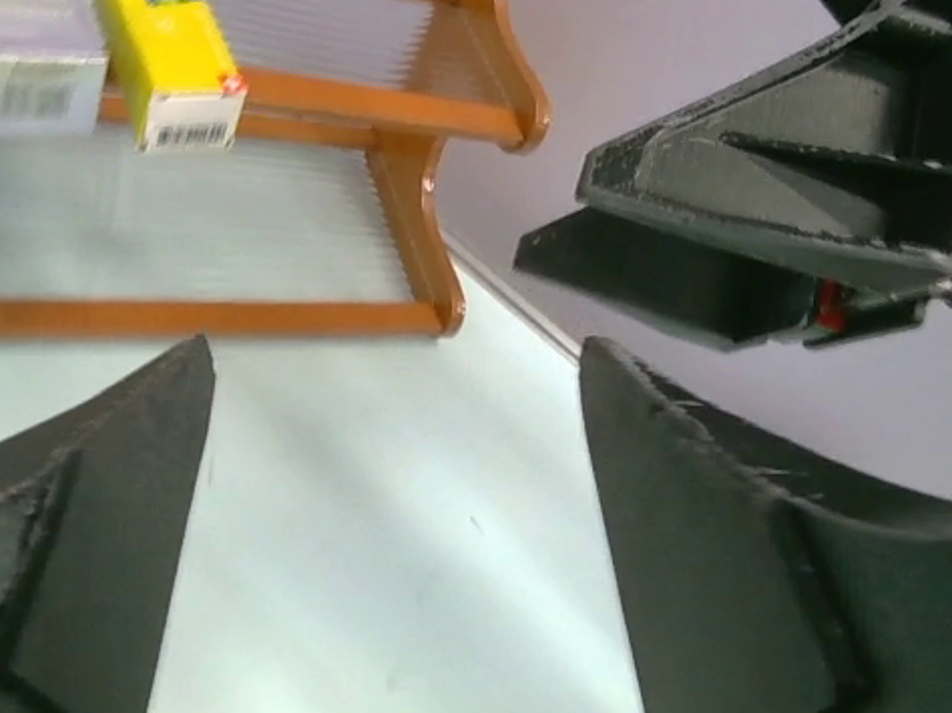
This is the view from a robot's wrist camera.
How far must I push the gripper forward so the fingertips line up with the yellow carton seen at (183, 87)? 16.3 cm
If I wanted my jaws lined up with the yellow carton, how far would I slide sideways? left: 8.2 cm
